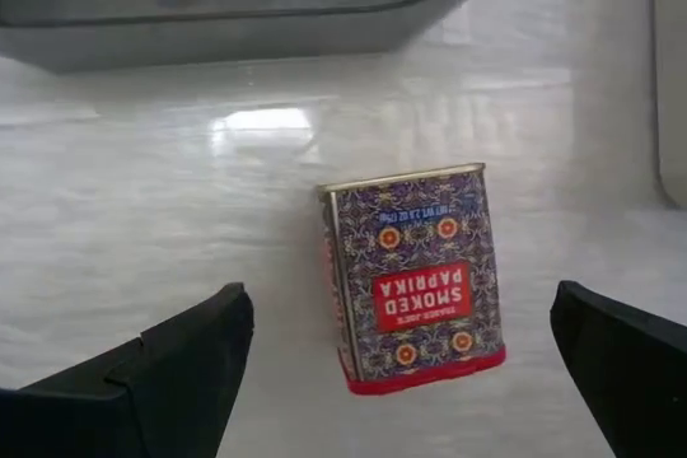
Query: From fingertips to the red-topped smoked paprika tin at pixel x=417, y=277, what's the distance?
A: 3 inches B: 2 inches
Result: B
